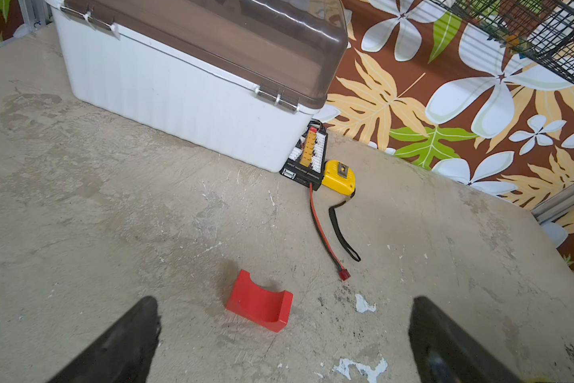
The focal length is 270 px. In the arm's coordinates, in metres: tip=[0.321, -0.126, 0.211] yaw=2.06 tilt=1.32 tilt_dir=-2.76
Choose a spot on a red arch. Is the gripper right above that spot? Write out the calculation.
Red arch: pixel (260, 301)
Going straight down, the gripper lands: below the picture
Gap right in the picture ≈ 0.052 m
Gap up in the picture ≈ 0.081 m
Picture right, in the arm's axes = (cos(yaw), sin(yaw)) = (cos(2.06), sin(2.06)) = (-0.470, 0.883)
Picture up, in the arm's axes = (-sin(yaw), cos(yaw)) = (-0.883, -0.470)
Move = gap right * picture right + gap up * picture up = 0.052 * (-0.470, 0.883) + 0.081 * (-0.883, -0.470) = (-0.096, 0.008) m
New position = tip + move = (0.321, -0.126) + (-0.096, 0.008) = (0.225, -0.118) m
Length of the move = sqrt((-0.096)^2 + 0.008^2) = 0.096 m
Lined up (within 0.02 m)? 0.096 >= 0.02, so no
